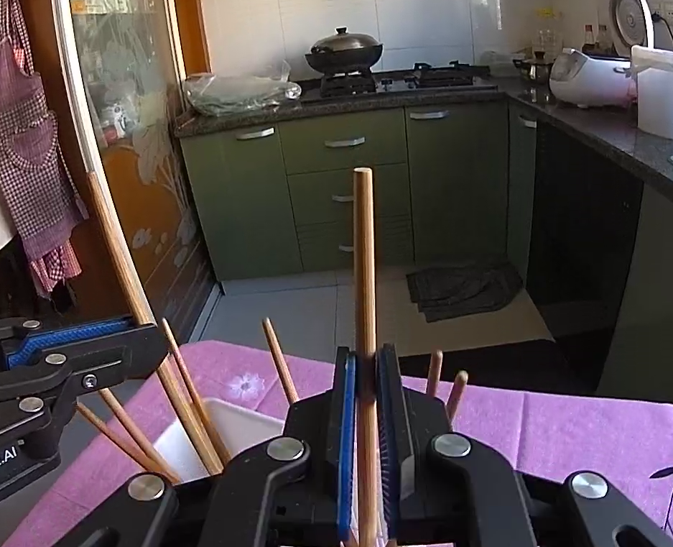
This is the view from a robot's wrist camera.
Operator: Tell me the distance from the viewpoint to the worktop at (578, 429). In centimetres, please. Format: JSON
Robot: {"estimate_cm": 35.2}
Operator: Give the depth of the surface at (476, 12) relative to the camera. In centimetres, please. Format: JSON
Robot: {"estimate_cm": 178.8}
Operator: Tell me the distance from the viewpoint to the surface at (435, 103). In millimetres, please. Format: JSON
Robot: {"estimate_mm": 1521}
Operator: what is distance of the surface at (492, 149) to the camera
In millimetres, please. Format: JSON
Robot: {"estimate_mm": 1600}
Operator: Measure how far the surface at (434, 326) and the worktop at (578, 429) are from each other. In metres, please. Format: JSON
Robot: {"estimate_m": 1.301}
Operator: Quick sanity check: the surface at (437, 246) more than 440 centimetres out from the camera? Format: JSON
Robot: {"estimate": false}
